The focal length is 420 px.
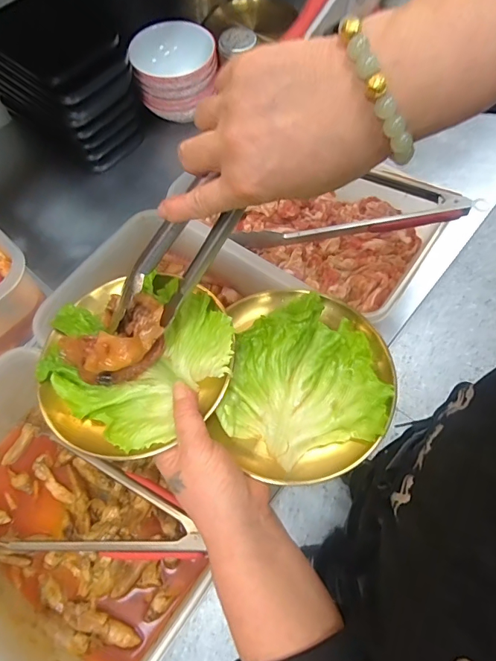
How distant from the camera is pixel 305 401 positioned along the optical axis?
0.34 metres

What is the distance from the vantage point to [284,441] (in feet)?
1.06

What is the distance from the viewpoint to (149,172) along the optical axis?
71.1 centimetres

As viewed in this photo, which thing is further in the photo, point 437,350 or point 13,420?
point 437,350

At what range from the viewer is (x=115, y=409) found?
33.7 cm

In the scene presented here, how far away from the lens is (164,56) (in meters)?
0.67

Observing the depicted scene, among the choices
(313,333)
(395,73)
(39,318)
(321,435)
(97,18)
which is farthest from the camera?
(97,18)

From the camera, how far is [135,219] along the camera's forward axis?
0.51 meters

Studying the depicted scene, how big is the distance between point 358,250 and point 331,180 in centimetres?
32.9

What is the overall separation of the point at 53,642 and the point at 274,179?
0.46 meters

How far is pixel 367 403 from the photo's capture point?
321 millimetres

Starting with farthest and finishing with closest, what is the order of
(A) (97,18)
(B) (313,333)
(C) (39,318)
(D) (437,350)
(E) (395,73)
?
(D) (437,350), (A) (97,18), (C) (39,318), (B) (313,333), (E) (395,73)

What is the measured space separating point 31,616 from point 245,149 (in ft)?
1.52

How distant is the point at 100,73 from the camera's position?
577 millimetres

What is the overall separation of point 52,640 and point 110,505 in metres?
0.12

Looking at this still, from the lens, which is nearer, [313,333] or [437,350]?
[313,333]

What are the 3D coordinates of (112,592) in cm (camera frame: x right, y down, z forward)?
(-13.7, 26.5, 42.2)

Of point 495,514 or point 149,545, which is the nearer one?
point 495,514

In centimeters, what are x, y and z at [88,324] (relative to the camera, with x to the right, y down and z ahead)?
(-13.7, -0.5, 36.1)

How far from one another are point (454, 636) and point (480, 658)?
0.049 feet

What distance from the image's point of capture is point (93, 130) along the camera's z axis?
633mm

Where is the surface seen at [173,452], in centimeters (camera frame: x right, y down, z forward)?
(-5.5, 9.0, 30.8)

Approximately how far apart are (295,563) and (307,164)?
0.845 feet
